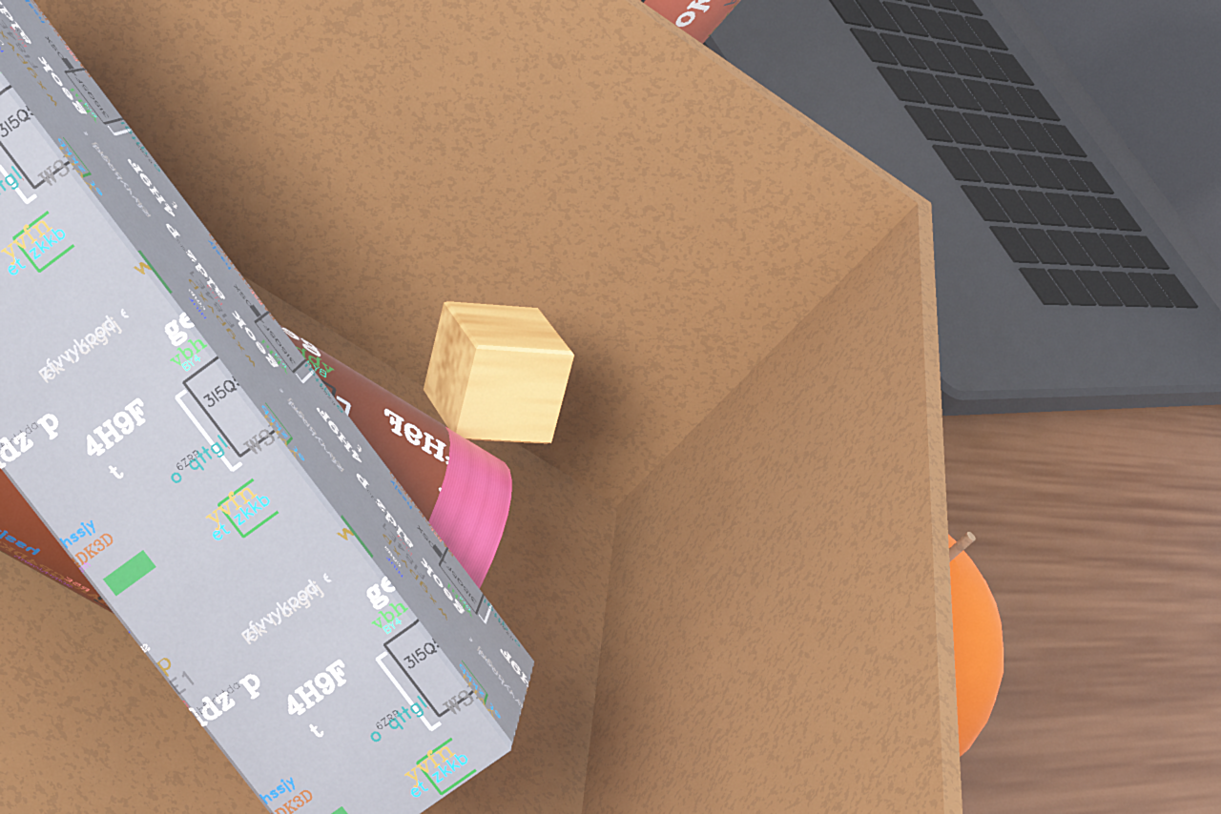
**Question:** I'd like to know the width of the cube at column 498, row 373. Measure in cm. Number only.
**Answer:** 3.0

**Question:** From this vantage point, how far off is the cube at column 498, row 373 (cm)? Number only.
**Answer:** 50.3

